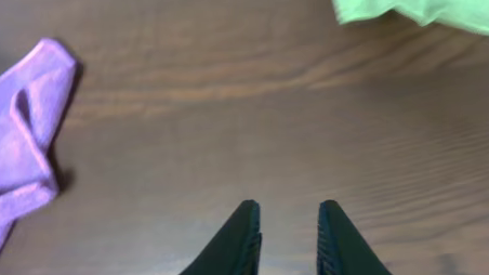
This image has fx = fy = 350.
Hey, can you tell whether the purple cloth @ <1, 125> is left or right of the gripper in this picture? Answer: left
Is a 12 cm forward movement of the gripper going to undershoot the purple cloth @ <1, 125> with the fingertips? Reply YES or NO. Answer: YES
